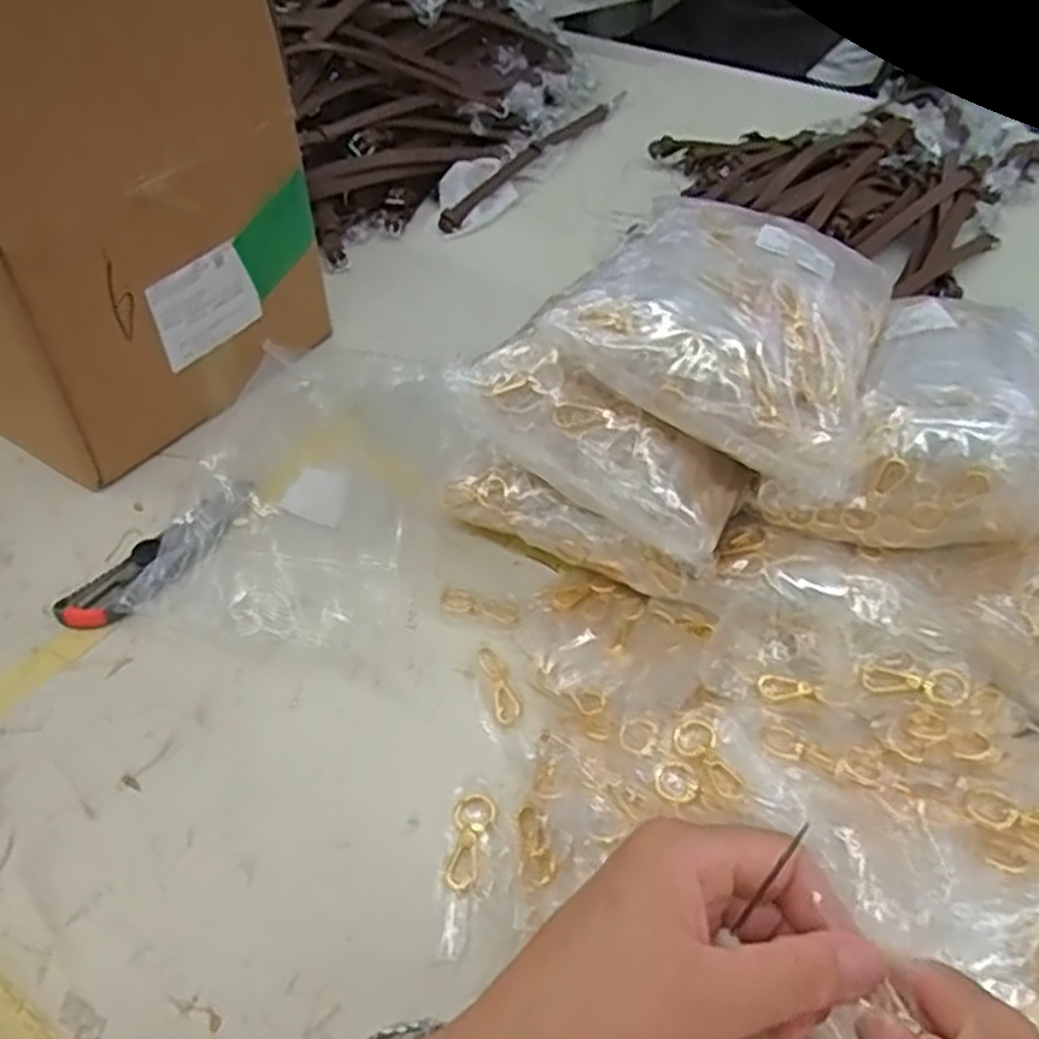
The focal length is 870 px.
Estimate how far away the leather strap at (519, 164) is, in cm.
96.4
